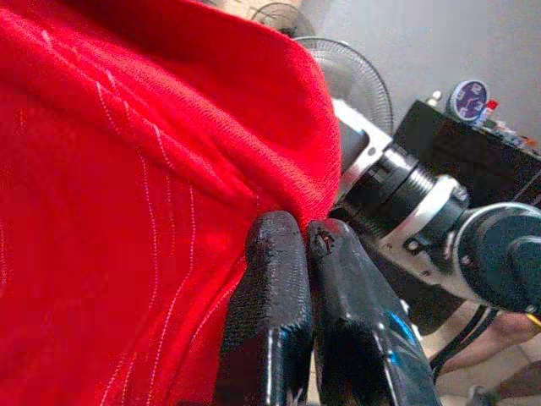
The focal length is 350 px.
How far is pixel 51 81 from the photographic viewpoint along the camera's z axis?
0.364ft

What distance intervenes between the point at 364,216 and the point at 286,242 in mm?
177

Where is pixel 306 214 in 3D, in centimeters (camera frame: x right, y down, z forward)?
(0.9, 0.3, 9.5)

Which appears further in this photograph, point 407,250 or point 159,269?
point 407,250

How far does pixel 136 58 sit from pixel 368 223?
0.587 ft

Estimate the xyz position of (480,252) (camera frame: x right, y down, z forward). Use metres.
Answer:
(0.119, 0.027, 0.194)

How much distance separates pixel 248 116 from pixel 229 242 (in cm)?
4.5

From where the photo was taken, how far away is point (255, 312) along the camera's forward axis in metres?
0.060

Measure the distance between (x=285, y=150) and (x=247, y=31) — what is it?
0.042 meters

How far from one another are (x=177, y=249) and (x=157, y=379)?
1.59 inches

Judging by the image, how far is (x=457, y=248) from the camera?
20.6 cm

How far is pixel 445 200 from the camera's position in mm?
212

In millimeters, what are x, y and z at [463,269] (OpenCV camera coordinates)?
(114, 38, 203)

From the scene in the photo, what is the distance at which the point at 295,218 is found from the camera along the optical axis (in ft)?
0.314

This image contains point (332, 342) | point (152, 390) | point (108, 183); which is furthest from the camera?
point (108, 183)

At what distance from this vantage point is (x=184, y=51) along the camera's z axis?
12.5cm

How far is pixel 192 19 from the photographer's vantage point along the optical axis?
119mm

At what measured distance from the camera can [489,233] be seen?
19.4 cm

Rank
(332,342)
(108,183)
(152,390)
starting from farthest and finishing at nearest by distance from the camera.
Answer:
(108,183) → (152,390) → (332,342)

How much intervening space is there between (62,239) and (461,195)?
8.78 inches

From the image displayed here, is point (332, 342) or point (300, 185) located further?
point (300, 185)

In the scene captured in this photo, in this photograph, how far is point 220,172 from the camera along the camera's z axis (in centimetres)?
10.6
